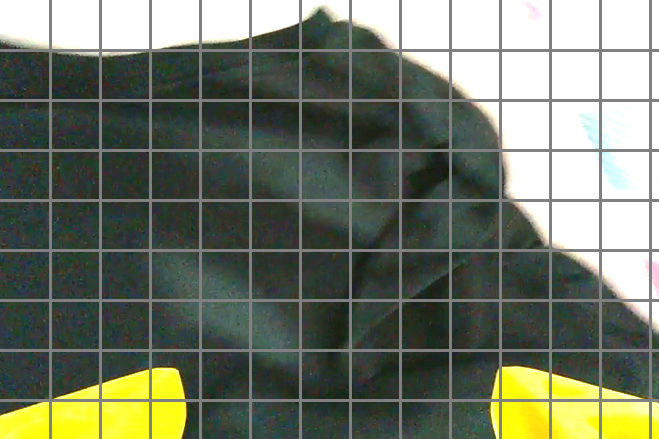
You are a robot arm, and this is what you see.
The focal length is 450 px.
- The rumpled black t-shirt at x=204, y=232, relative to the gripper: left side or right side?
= left
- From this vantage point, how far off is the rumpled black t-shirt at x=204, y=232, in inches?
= 9.5
